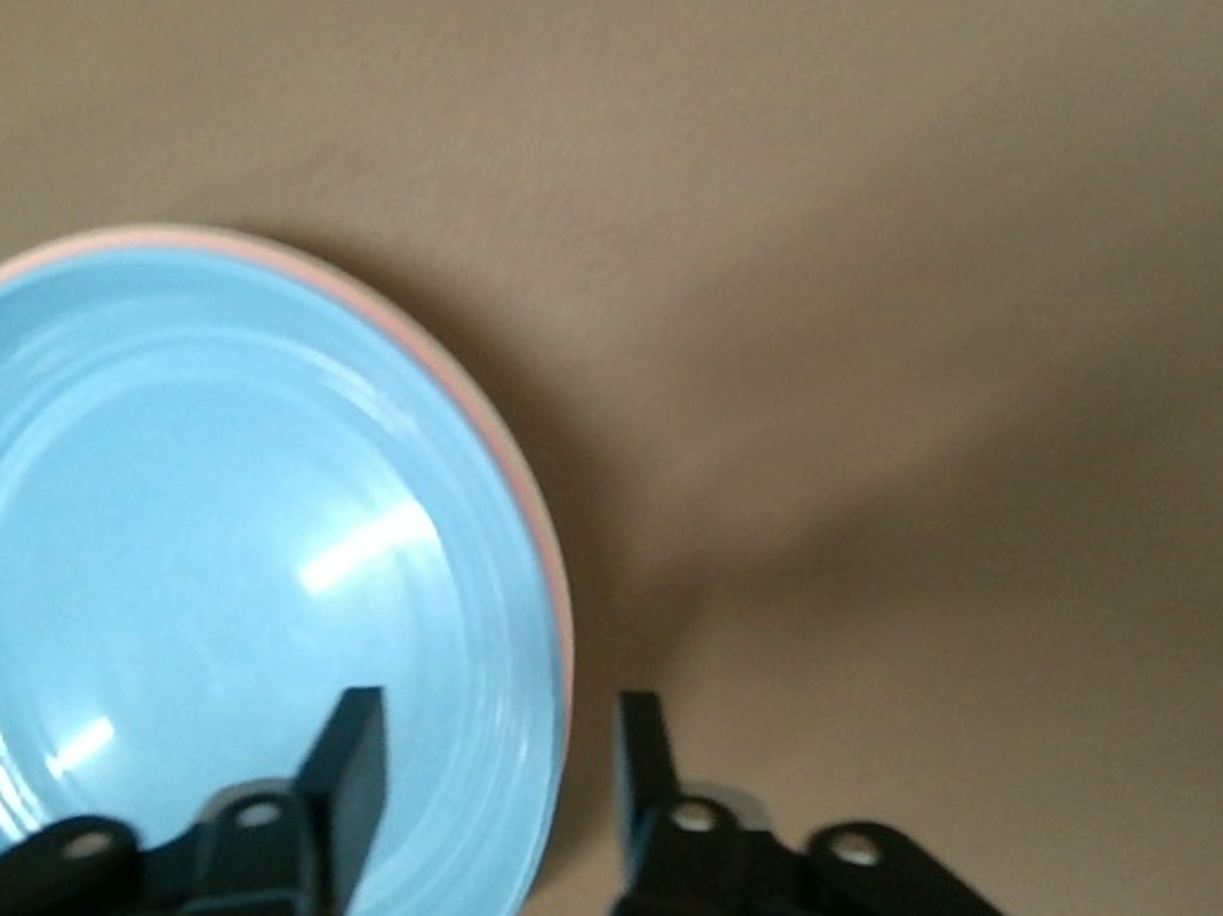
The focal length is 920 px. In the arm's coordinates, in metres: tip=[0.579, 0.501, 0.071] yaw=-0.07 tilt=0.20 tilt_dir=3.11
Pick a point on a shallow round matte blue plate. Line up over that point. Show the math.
Shallow round matte blue plate: pixel (168, 492)
Spot straight below the gripper: (560, 640)
Error right in the picture: about -0.110 m
Error up in the picture: about 0.029 m
Picture right, in the arm's axes = (cos(yaw), sin(yaw)) = (cos(-0.07), sin(-0.07)) = (0.998, -0.070)
Picture up, in the arm's axes = (-sin(yaw), cos(yaw)) = (0.070, 0.998)
Move = error right * picture right + error up * picture up = -0.110 * (0.998, -0.070) + 0.029 * (0.070, 0.998) = (-0.108, 0.037) m
Target = tip + move = (0.579, 0.501) + (-0.108, 0.037) = (0.471, 0.538) m
Distance to move = sqrt((-0.108)^2 + 0.037^2) = 0.114 m
Lined up already (within 0.02 m)? 0.114 >= 0.02, so no
